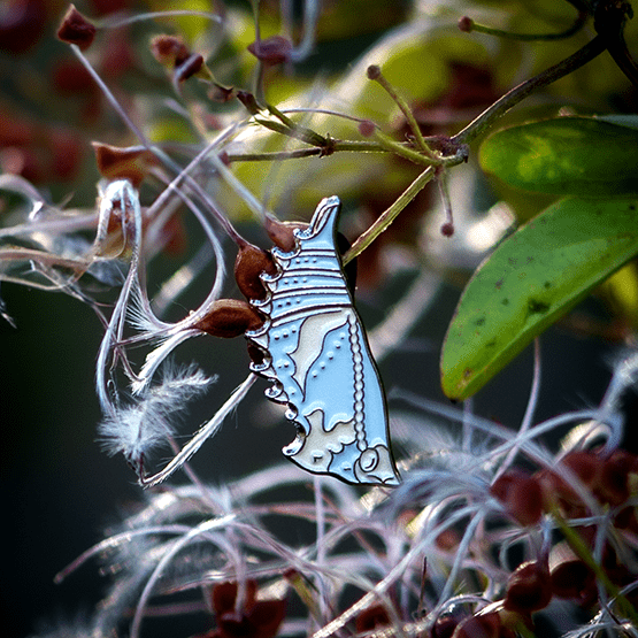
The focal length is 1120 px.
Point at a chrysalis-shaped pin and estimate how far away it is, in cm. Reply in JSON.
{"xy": [322, 360], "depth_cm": 13.2}
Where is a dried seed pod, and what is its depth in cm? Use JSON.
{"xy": [230, 319], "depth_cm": 13.0}
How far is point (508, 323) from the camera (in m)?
0.135
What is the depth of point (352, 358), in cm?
13.2
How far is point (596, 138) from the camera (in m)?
0.137
